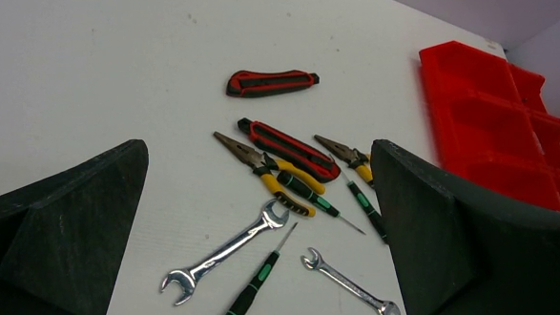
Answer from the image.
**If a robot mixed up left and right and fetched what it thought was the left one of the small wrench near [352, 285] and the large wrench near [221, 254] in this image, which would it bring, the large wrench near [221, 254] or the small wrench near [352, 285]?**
the small wrench

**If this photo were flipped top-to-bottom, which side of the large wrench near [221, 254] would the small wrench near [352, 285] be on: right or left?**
right

